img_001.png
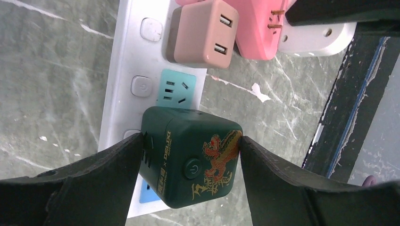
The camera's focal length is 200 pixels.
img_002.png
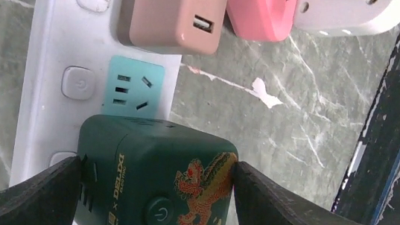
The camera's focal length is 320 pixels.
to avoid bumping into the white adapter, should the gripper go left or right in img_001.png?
Left.
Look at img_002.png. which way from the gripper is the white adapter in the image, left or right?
Right.
